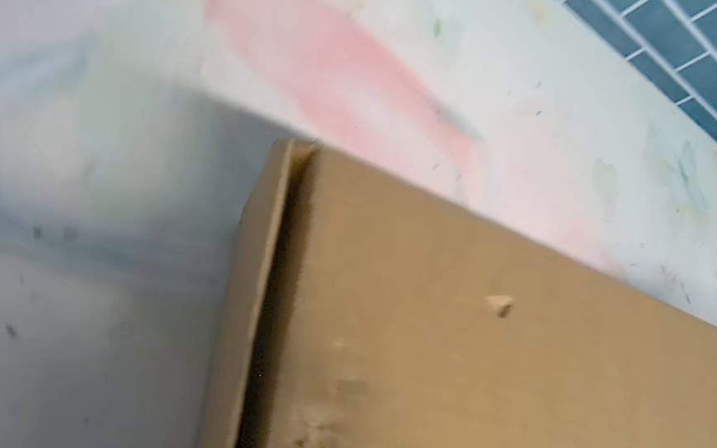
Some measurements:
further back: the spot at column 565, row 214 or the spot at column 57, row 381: the spot at column 565, row 214
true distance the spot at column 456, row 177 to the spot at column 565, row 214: 0.12 metres
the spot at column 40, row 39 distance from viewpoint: 0.19 metres
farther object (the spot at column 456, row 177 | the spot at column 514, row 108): the spot at column 514, row 108
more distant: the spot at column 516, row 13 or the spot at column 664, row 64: the spot at column 664, row 64
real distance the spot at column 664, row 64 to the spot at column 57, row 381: 0.68 metres
